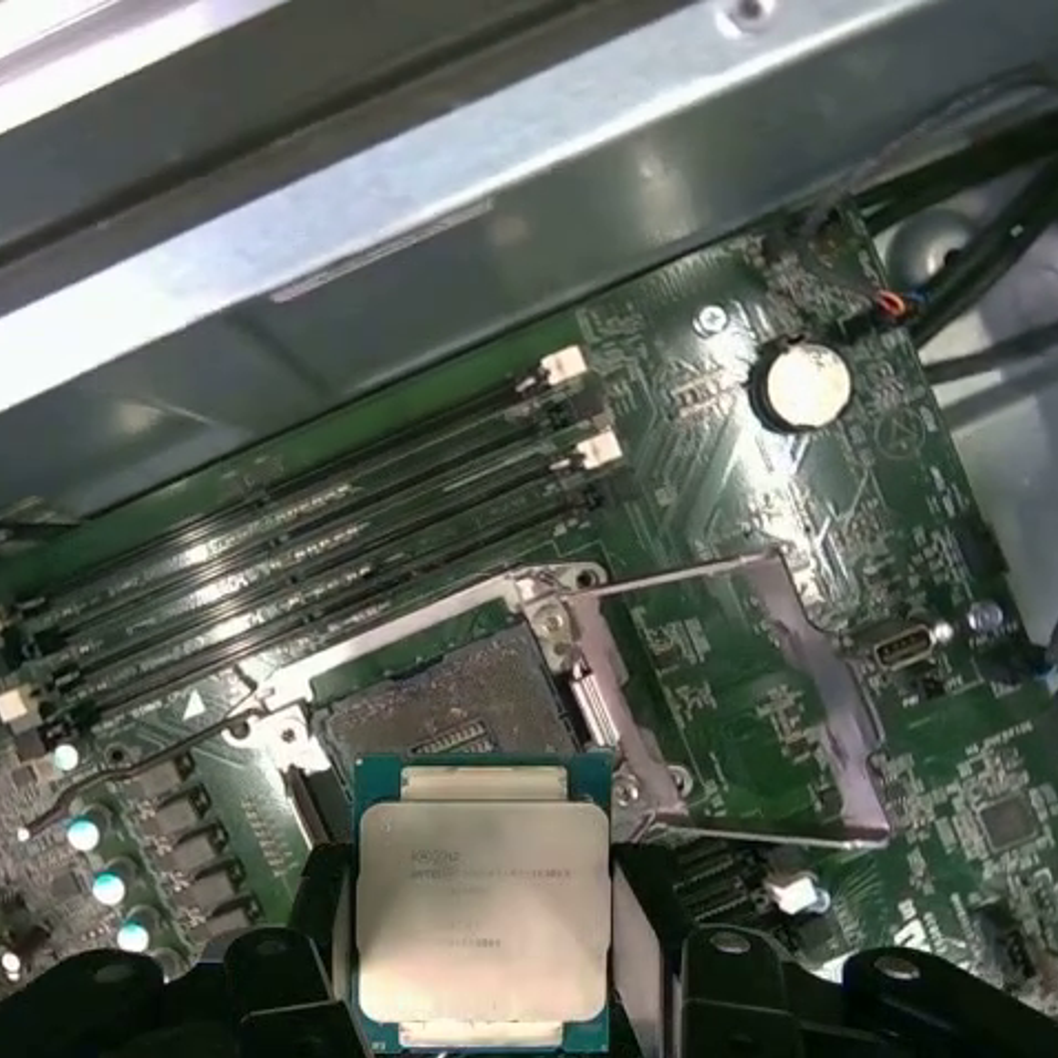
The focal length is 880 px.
Suppose the robot spins its wrist half a turn around the camera's viewing axis. Would the cpu then appear left or right of the round battery @ (802,379)? Right
If this picture were projected onto a translucent screen, which side would the round battery @ (802,379) be on for someone watching from behind it: right or left? Left
